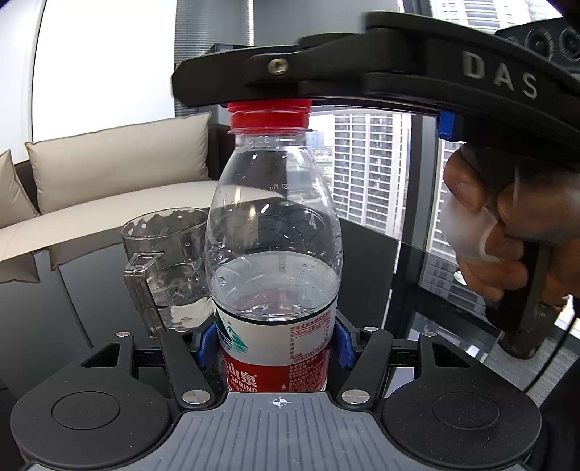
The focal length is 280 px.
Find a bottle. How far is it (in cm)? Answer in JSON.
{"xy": [272, 236], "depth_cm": 9.8}
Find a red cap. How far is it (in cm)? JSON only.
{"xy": [270, 116], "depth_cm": 9.8}
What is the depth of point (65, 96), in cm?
106.5
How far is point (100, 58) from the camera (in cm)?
108.0
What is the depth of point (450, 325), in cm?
23.3
